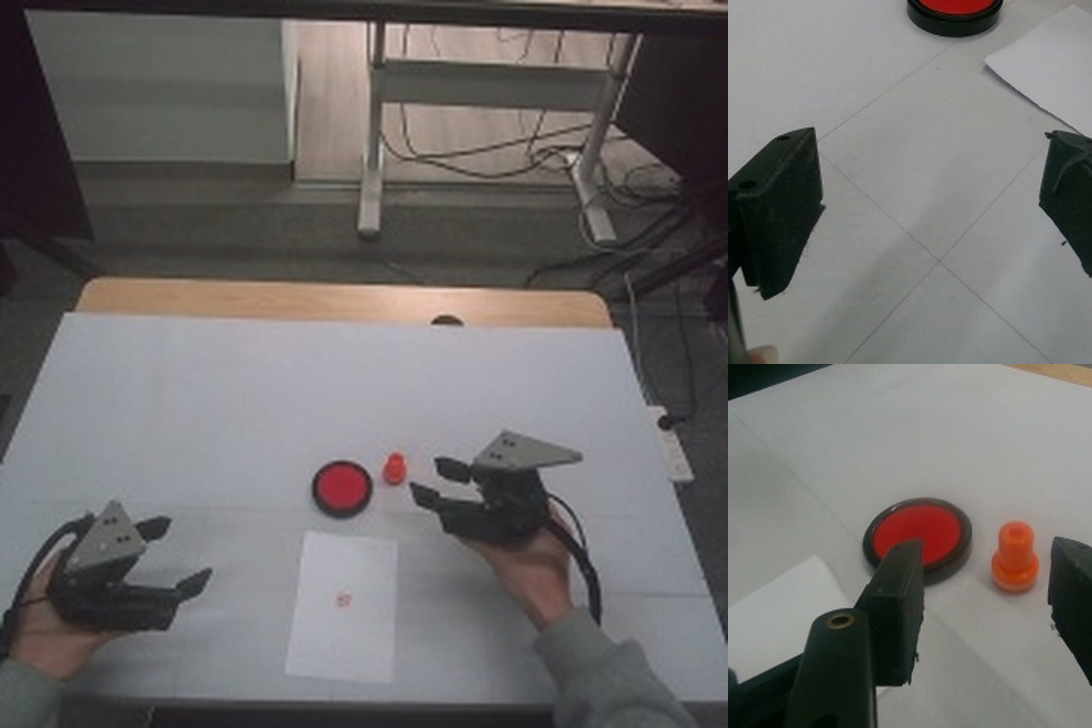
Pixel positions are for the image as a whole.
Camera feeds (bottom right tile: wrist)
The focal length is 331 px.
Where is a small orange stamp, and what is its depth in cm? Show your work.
Position in the image: (1015, 555)
Endpoints: (1015, 522), (1015, 593)
Span in the image = 593 − 522 = 71 px
True span ≈ 4.0 cm
Distance = focal length × true span / span in the image = 331 × 4.0 / 71 = 18.6 cm
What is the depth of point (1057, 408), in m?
0.330
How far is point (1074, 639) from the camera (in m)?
0.085
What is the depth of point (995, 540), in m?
0.214
